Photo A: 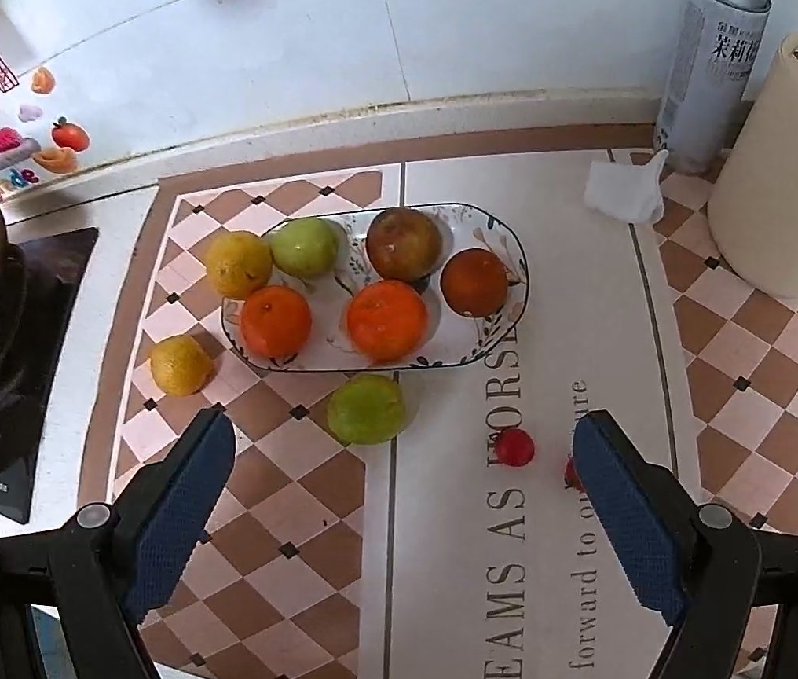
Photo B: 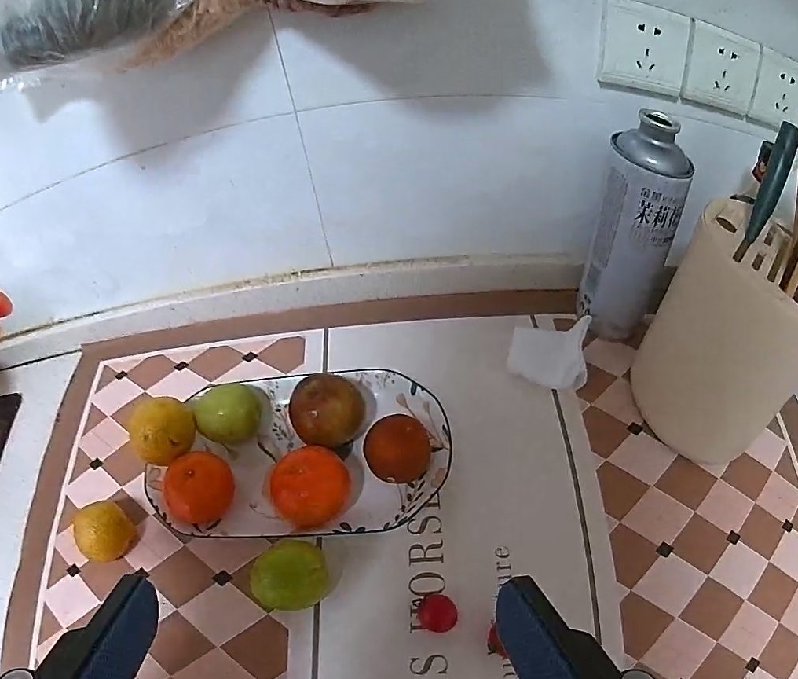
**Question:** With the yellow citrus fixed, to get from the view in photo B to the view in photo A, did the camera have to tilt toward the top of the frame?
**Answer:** no

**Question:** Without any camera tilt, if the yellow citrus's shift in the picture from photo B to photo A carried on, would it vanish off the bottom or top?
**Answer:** top

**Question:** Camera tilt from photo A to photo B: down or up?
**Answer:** up

